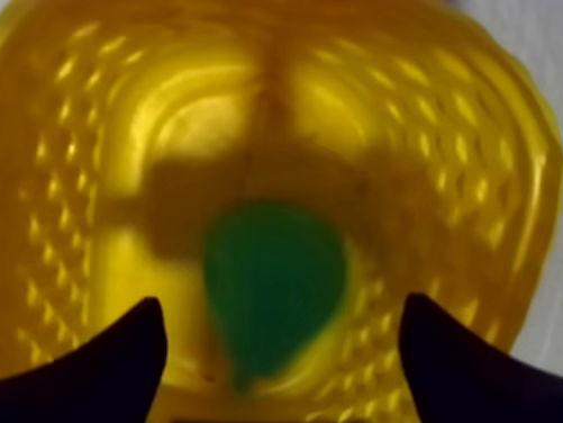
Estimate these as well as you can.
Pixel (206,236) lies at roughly 0.189 meters from the camera.
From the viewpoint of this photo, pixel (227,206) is 0.187 meters away.
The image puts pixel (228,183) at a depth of 0.186 meters.
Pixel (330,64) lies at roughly 0.182 meters from the camera.
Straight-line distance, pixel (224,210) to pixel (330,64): 0.079 meters.
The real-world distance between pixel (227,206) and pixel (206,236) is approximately 0.016 meters.
